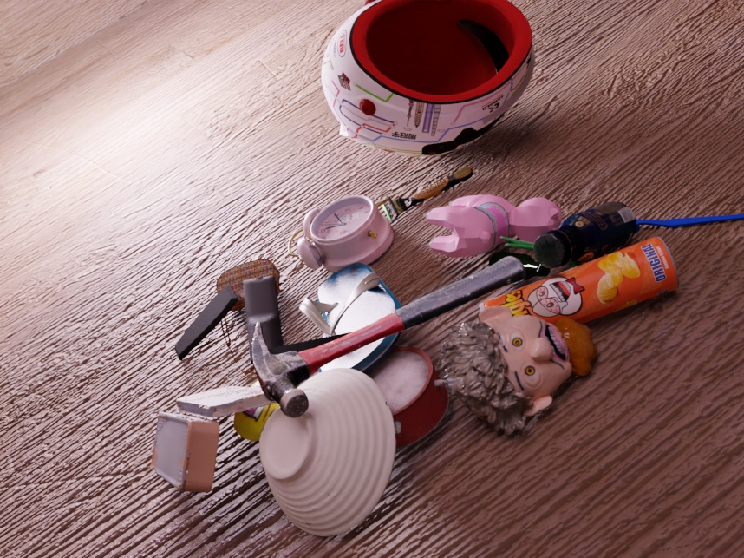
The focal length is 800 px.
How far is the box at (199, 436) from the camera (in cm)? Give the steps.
Edges: (257, 382), (166, 481)
Actual span ~ 15.1 cm
Span in the image = sqrt((257 - 166)**2 + (481 - 382)**2) = 134 px
Distance from the camera = focal length * actual span / span in the image = 800 * 15.1 / 134 = 90.1 cm
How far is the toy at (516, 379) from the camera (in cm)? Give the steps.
Edges: (474, 414), (581, 323)
Actual span ~ 14.7 cm
Span in the image = sqrt((581 - 474)**2 + (414 - 323)**2) = 140 px
Distance from the camera = focal length * actual span / span in the image = 800 * 14.7 / 140 = 84.0 cm
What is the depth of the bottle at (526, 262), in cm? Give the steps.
Edges: (493, 253), (546, 275)
Actual span ~ 6.8 cm
Span in the image = sqrt((546 - 493)**2 + (275 - 253)**2) = 57 px
Distance from the camera = focal length * actual span / span in the image = 800 * 6.8 / 57 = 95.4 cm
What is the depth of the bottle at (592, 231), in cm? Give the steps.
Edges: (534, 254), (635, 217)
Actual span ~ 12.4 cm
Span in the image = sqrt((635 - 534)**2 + (254 - 217)**2) = 108 px
Distance from the camera = focal length * actual span / span in the image = 800 * 12.4 / 108 = 91.9 cm
